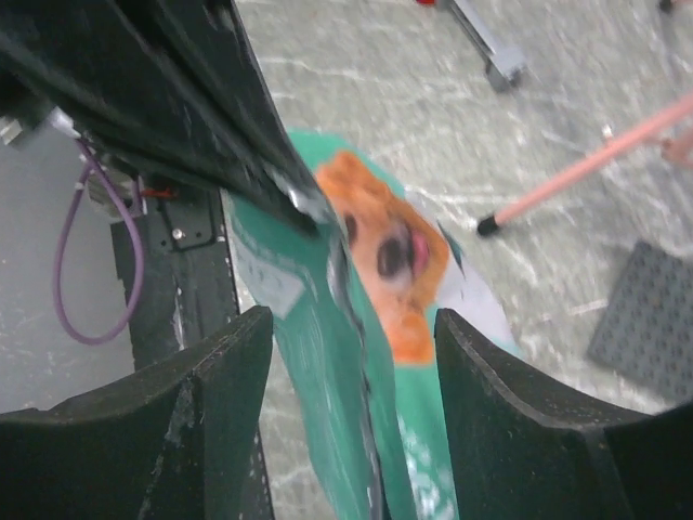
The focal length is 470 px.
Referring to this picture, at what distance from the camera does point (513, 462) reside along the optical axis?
0.07 m

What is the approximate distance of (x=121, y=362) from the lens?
507 millimetres

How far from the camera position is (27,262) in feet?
1.78

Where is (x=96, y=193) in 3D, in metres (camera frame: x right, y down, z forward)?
(-0.283, -0.076, 0.544)

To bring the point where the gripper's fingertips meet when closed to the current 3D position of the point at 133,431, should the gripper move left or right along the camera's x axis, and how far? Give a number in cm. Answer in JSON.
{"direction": "left", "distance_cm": 3.0}

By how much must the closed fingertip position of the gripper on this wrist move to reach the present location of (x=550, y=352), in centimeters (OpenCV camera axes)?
(20.4, 7.5, 31.3)

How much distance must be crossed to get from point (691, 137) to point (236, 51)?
45.5 cm

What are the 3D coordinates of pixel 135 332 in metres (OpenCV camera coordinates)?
(-0.224, 0.077, 0.511)

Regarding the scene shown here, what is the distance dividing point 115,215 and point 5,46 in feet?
1.61

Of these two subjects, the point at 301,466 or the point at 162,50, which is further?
the point at 301,466

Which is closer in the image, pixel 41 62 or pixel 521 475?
pixel 521 475

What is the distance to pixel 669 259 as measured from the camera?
44.6 cm

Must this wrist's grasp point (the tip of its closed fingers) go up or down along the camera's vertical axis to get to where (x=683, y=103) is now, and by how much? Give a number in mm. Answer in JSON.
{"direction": "up", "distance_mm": 126}

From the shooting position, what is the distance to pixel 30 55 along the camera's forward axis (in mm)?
90

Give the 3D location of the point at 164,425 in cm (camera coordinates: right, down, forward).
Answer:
(-2.8, 2.5, 7.3)

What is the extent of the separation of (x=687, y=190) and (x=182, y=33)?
0.54m

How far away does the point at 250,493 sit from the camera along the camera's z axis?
47.2cm

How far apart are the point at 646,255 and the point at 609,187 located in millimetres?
82

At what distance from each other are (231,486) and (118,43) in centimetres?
9.9

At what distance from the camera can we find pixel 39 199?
1.821ft

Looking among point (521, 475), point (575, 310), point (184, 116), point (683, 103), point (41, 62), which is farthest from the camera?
point (575, 310)

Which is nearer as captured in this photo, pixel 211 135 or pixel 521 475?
pixel 521 475

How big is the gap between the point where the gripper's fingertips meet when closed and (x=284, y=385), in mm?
362

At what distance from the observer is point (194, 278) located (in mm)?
517

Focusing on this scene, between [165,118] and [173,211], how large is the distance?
0.44 m

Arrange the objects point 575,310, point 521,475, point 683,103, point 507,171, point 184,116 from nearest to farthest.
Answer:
1. point 521,475
2. point 184,116
3. point 683,103
4. point 575,310
5. point 507,171

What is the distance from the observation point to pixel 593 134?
49.8 cm
